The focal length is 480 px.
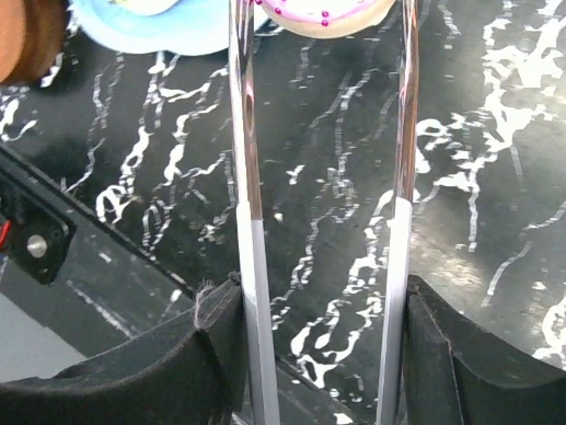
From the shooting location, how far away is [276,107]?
0.35 meters

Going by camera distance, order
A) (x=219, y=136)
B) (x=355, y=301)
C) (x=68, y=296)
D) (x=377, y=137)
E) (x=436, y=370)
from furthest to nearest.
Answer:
(x=68, y=296), (x=219, y=136), (x=355, y=301), (x=377, y=137), (x=436, y=370)

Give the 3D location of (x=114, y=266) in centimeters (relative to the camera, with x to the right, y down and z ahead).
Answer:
(-14.4, 4.8, 43.5)

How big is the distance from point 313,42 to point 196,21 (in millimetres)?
85

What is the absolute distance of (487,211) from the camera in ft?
0.96

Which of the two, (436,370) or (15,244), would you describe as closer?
(436,370)

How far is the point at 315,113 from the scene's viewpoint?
0.34 metres

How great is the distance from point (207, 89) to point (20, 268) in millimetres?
266

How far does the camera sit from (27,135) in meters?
0.45

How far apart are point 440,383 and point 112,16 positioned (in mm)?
374

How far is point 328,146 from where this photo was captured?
0.33 meters

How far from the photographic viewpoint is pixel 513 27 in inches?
10.73

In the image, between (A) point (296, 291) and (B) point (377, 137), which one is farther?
(A) point (296, 291)

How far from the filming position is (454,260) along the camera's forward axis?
307 mm

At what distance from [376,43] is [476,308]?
0.19m

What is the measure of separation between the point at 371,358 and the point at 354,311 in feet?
0.12

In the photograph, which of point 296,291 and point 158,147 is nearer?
point 296,291

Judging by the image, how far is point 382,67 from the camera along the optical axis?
0.31 meters

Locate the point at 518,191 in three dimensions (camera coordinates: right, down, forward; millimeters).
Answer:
(149, -14, 284)

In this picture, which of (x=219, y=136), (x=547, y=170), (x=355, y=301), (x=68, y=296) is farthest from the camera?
(x=68, y=296)

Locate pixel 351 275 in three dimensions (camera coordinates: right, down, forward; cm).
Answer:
(5.1, 4.6, 34.1)

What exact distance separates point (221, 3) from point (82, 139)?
0.17 m

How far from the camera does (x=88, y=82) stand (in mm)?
416
